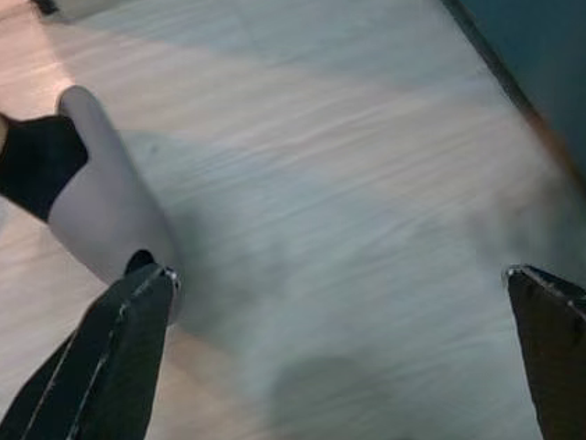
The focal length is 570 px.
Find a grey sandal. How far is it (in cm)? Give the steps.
Position in the image: (107, 217)
Edge pixels: (48, 222), (136, 171)
Apparent span = √((136 - 48)² + (222 - 171)²) = 102 px
Physical span ≈ 9.2 cm
Depth = focal length · physical span / apparent span = 570 · 9.2 / 102 = 51.4 cm
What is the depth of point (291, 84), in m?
0.684
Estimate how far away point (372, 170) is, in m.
0.641
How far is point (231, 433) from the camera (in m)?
0.534
